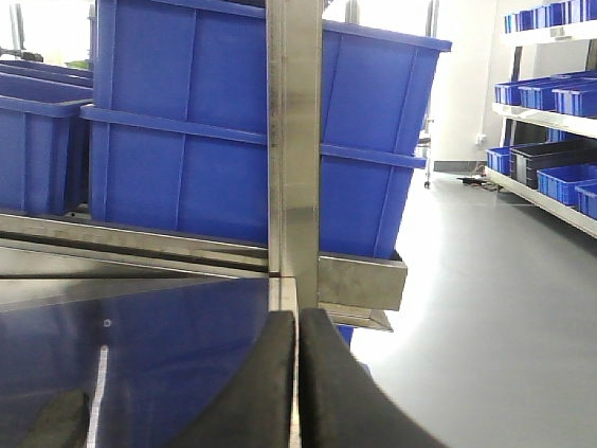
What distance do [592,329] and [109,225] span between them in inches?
78.29

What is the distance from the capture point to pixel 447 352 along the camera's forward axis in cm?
191.6

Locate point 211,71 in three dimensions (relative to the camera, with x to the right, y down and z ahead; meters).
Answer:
(-0.113, -0.199, 0.681)

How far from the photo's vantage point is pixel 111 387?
43.7cm

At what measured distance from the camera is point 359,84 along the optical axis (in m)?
0.696

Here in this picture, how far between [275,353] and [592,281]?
2.761m

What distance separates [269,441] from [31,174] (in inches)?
28.14

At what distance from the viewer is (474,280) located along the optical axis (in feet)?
8.165

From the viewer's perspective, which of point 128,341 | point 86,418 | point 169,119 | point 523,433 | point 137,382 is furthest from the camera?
point 523,433

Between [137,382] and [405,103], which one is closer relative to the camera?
[137,382]

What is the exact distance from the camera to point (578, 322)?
2.123 metres

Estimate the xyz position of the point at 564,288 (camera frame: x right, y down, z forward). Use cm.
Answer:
(120.8, 29.3, 239.8)

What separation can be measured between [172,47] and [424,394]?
1401 millimetres

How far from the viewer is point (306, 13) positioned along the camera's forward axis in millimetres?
585

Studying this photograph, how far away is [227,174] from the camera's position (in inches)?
28.23

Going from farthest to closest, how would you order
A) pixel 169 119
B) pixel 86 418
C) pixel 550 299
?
pixel 550 299, pixel 169 119, pixel 86 418

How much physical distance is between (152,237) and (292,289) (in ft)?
0.682

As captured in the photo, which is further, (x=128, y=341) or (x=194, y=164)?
(x=194, y=164)

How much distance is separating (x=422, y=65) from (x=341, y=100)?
4.64 inches

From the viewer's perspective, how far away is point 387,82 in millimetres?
702

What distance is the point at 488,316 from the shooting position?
2.163 m

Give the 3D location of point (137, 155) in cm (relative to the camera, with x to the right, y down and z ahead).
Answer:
(-21.8, -9.3, 70.9)

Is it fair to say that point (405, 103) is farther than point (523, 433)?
No
